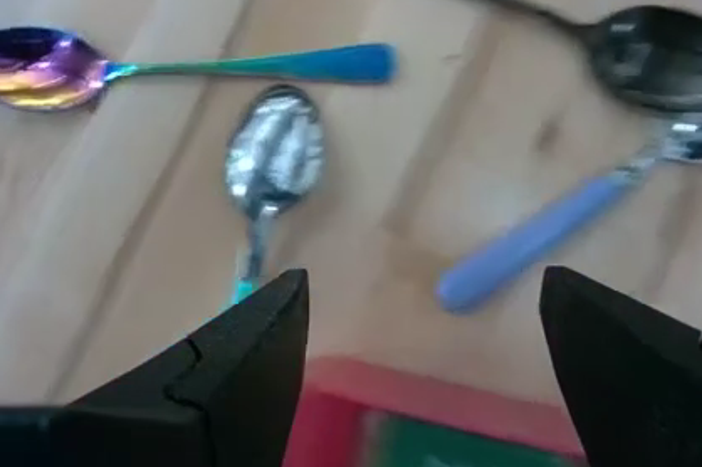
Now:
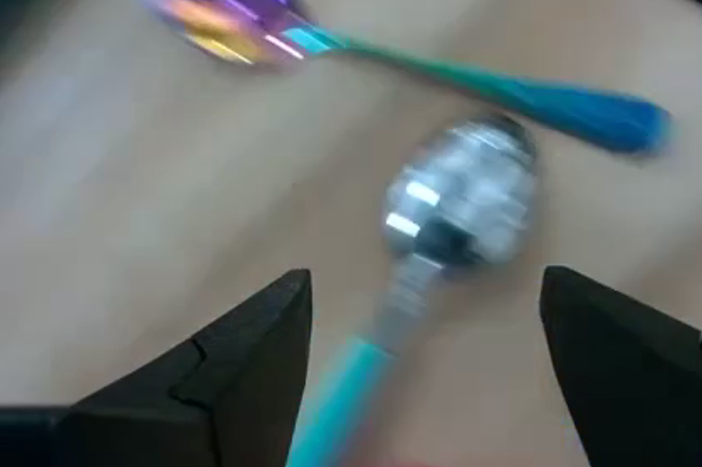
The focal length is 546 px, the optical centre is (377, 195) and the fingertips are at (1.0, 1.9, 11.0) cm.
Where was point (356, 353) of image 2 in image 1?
[240, 292]
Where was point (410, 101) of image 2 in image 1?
[211, 96]
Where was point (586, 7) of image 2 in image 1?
out of view
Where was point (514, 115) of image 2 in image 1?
[290, 82]
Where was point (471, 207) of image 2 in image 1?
[284, 161]
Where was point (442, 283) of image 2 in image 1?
[280, 218]
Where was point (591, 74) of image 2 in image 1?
[333, 36]
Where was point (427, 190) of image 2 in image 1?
[252, 161]
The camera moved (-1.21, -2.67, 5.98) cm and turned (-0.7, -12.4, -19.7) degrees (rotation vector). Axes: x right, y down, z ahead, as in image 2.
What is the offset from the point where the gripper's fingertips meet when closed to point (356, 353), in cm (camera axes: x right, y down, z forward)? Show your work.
Same point in image 1: (240, 292)
Lens distortion: small
Without the rotation = (240, 292) rotated by (0.7, 12.4, 19.7) degrees = (336, 252)
Parallax in y = 252 - 353 = -101 px
Pixels from centre = 252 - 195 = 57 px
Depth = (focal length * move down - pixels from centre * move ahead) / parallax = (546 * (-2.67) - 57 * 5.98) / (-101) = (-1457.82 - 340.86) / (-101) = -1798.68 / (-101) = 17.8 cm
Right of the camera = (x - centre x) * depth / focal length = (356 - 377) * 17.8 / 546 = -0.7 cm
Down from the camera = (y - centre y) * depth / focal length = (353 - 195) * 17.8 / 546 = 5.2 cm
Offset = (right, down, depth) - fingertips = (-0.7, 5.2, 17.8) - (1.0, 1.9, 11.0) = (-1.7, 3.3, 6.8) cm
Between the fingers? no
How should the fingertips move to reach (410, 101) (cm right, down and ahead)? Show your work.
Same point in image 1: (211, 96)
Lens distortion: small
Without the rotation = (211, 96) rotated by (0.7, 12.4, 19.7) degrees = (374, 64)
Parallax in y = 64 - 101 = -37 px
Pixels from centre = 64 - 195 = -131 px
Depth = (focal length * move down - pixels from centre * move ahead) / parallax = (546 * (-2.67) - (-131) * 5.98) / (-37) = (-1457.82 - (-783.38)) / (-37) = -674.44 / (-37) = 18.2 cm
Right of the camera = (x - centre x) * depth / focal length = (410 - 377) * 18.2 / 546 = 1.1 cm
Down from the camera = (y - centre y) * depth / focal length = (101 - 195) * 18.2 / 546 = -3.1 cm
Offset = (right, down, depth) - fingertips = (1.1, -3.1, 18.2) - (1.0, 1.9, 11.0) = (0.1, -5.0, 7.2) cm
Between the fingers? no
